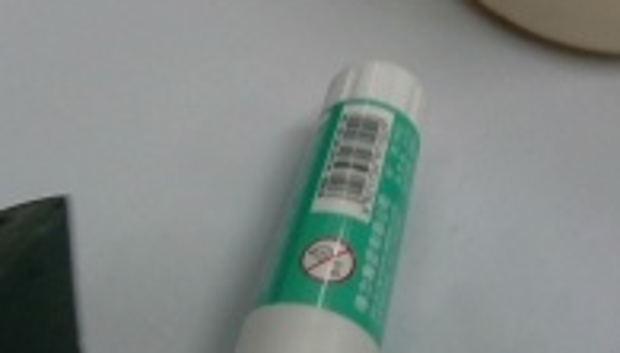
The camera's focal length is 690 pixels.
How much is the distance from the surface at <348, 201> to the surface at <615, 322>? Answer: About 7.0 cm.
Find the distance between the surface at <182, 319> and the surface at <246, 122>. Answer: About 6.0 cm.
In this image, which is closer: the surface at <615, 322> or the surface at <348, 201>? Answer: The surface at <348, 201>.
